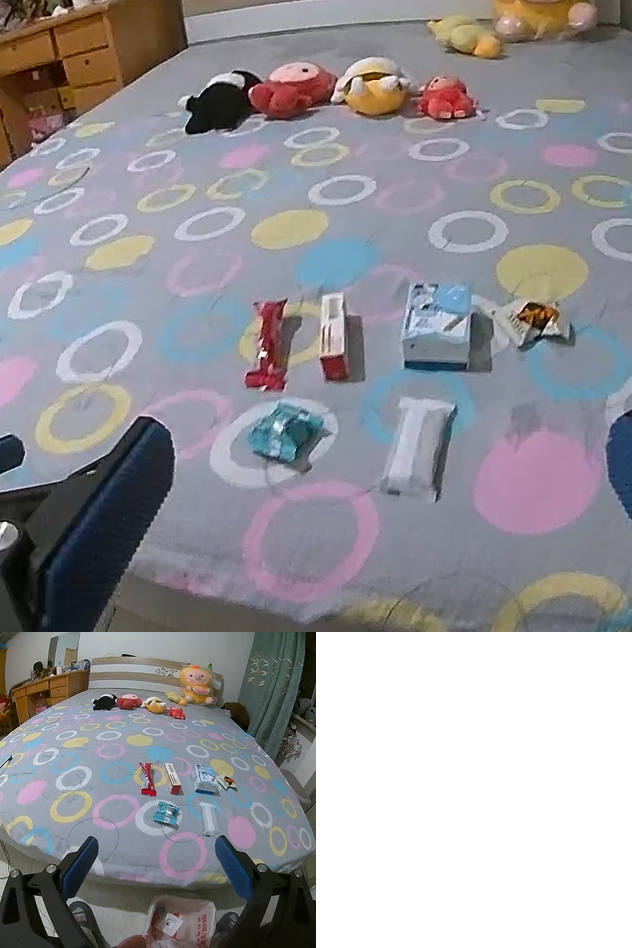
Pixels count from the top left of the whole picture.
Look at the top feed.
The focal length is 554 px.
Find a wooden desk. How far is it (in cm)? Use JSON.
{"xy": [64, 62], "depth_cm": 182.1}
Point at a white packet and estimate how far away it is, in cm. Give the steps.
Pixel: (418, 447)
Endpoints: (391, 442), (447, 453)
Size in the image = sqrt((447 - 391)^2 + (453 - 442)^2) = 57 px
True size: about 4.7 cm
Distance = focal length * true size / size in the image = 554 * 4.7 / 57 = 45.7 cm
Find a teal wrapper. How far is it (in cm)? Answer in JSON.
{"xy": [285, 431], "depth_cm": 43.6}
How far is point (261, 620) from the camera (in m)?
0.362
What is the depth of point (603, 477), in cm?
40.0
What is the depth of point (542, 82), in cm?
128.4
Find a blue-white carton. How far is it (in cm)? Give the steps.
Pixel: (438, 327)
Endpoints: (402, 325), (470, 327)
Size in the image = sqrt((470 - 402)^2 + (327 - 325)^2) = 68 px
True size: about 6.4 cm
Distance = focal length * true size / size in the image = 554 * 6.4 / 68 = 52.1 cm
